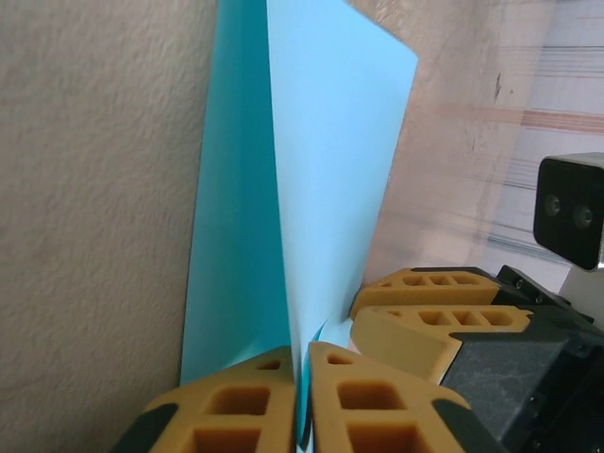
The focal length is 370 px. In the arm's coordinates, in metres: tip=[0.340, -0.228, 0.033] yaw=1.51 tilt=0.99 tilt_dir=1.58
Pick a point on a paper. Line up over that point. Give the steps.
Paper: at (330, 142)
Going straight down, the gripper lands at: (253, 335)
Gap right in the image ≈ 0.037 m
Gap up in the image ≈ 0.047 m
Image right, in the arm's axes = (cos(yaw), sin(yaw)) = (cos(1.51), sin(1.51)) = (0.061, 0.998)
Image up, in the arm's axes = (-sin(yaw), cos(yaw)) = (-0.998, 0.061)
Move = gap right × image right + gap up × image up = 0.037 × (0.061, 0.998) + 0.047 × (-0.998, 0.061) = (-0.045, 0.040) m
Target = tip + move = (0.340, -0.228) + (-0.045, 0.040) = (0.295, -0.188) m
Distance to move = √((-0.045)² + 0.040²) = 0.060 m
Lined up already (within 0.02 m)? 0.060 ≥ 0.02, so no
